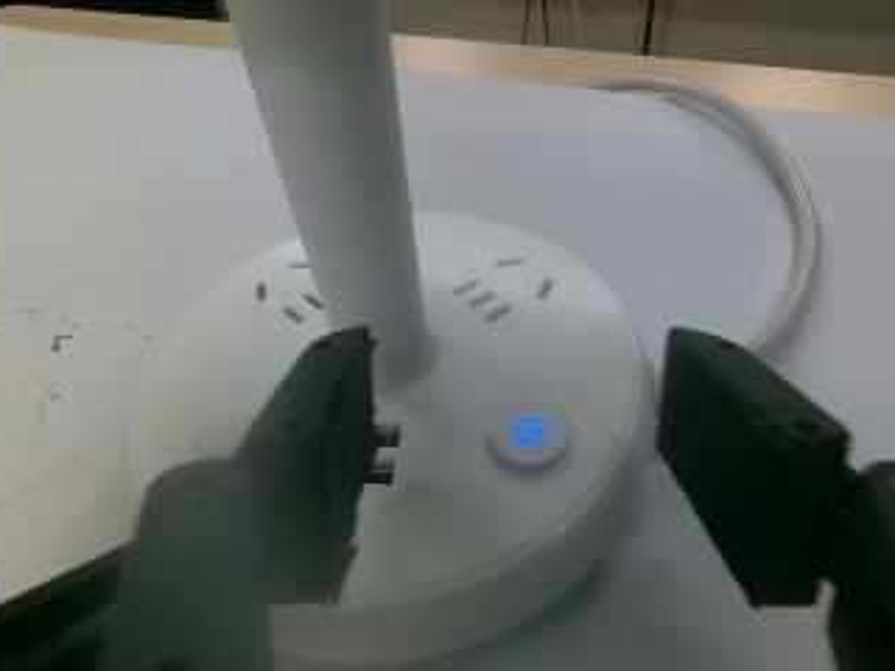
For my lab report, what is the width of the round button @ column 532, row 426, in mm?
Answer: Something like 15 mm.
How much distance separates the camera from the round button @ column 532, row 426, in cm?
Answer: The depth is 11.9 cm.
